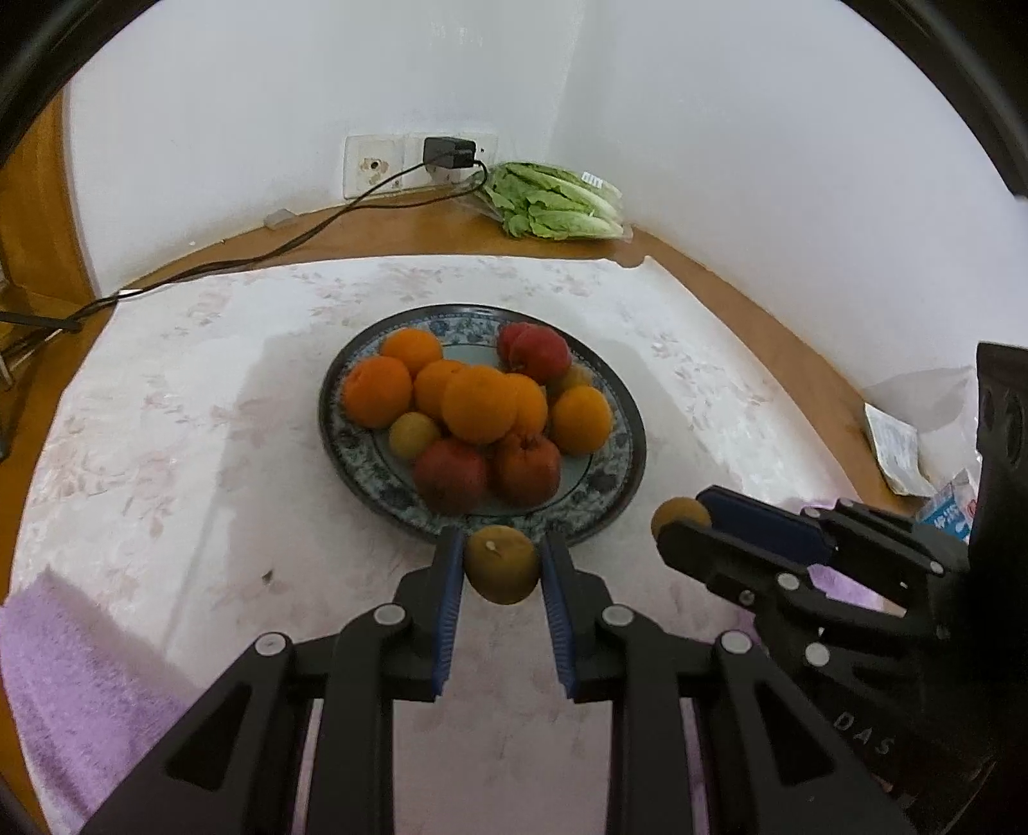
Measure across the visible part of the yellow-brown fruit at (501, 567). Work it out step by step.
True size ≈ 2.4 cm
Opposite edges: (501, 525), (501, 605)
Size in the image = 605 - 525 = 80 px
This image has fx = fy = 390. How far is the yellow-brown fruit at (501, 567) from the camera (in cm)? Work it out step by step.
Distance from the camera = focal length · true size / size in the image = 390 · 2.4 / 80 = 11.7 cm
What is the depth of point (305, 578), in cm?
14.3
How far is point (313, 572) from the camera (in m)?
0.15
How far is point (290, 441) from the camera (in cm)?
18.2
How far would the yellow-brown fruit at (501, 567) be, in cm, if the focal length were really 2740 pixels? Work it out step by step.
Distance from the camera = focal length · true size / size in the image = 2740 · 2.4 / 80 = 82.2 cm
